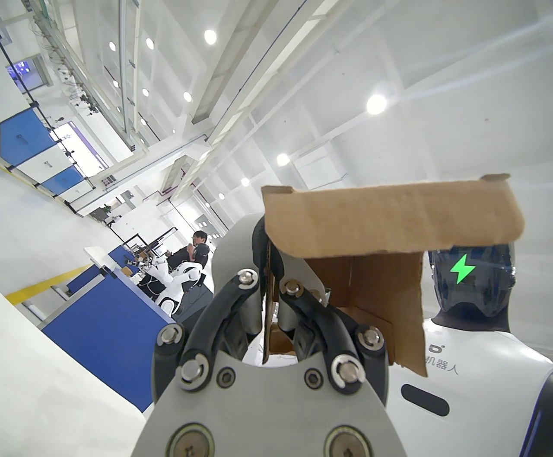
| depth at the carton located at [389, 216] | 69 mm |
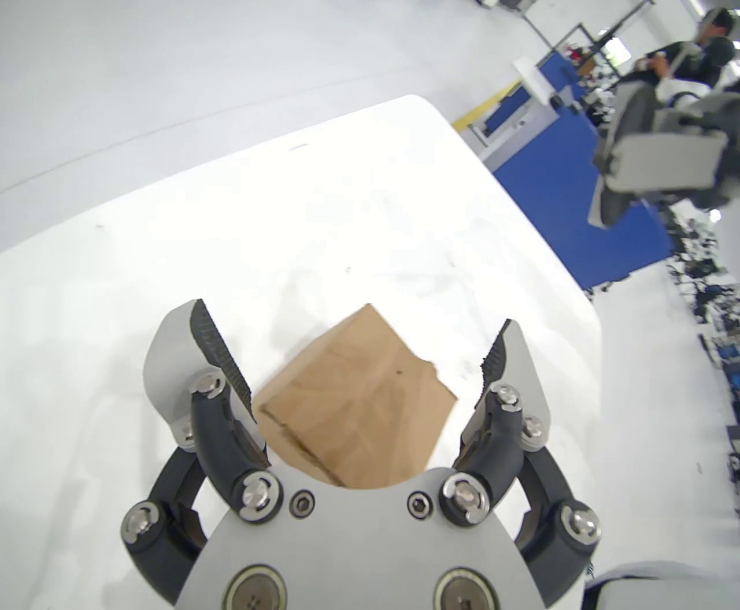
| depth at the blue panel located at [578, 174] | 839 mm |
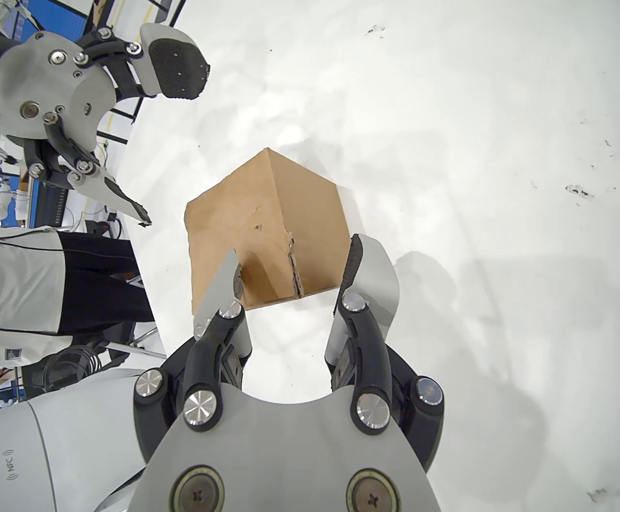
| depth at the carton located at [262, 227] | 120 mm |
